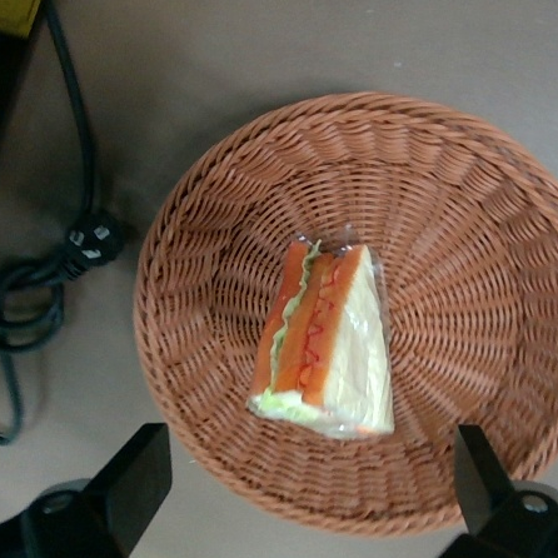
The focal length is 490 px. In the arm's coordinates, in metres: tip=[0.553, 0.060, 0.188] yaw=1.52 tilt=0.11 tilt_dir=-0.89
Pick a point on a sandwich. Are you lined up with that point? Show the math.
Sandwich: at (325, 343)
Going straight down, the gripper lands at: (341, 339)
Error right in the image ~ -0.008 m
Error up in the image ~ -0.001 m
Image right, in the arm's axes = (cos(yaw), sin(yaw)) = (cos(1.52), sin(1.52)) = (0.051, 0.999)
Image up, in the arm's axes = (-sin(yaw), cos(yaw)) = (-0.999, 0.051)
Move = error right * image right + error up * image up = -0.008 * (0.051, 0.999) + (-0.001) * (-0.999, 0.051) = (0.001, -0.008) m
Target = tip + move = (0.553, 0.060) + (0.001, -0.008) = (0.554, 0.052) m
Length of the move = sqrt(0.001**2 + (-0.008)**2) = 0.008 m
Lined up (within 0.02 m)? 0.008 < 0.02, so yes
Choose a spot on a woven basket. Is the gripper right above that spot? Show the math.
Woven basket: at (499, 247)
Going straight down, the gripper lands at: (341, 339)
Error right in the image ~ 0.097 m
Error up in the image ~ 0.031 m
Image right, in the arm's axes = (cos(yaw), sin(yaw)) = (cos(1.52), sin(1.52)) = (0.051, 0.999)
Image up, in the arm's axes = (-sin(yaw), cos(yaw)) = (-0.999, 0.051)
Move = error right * image right + error up * image up = 0.097 * (0.051, 0.999) + 0.031 * (-0.999, 0.051) = (-0.026, 0.098) m
Target = tip + move = (0.553, 0.060) + (-0.026, 0.098) = (0.527, 0.158) m
Length of the move = sqrt((-0.026)**2 + 0.098**2) = 0.101 m
Lined up (within 0.02 m)? 0.101 >= 0.02, so no
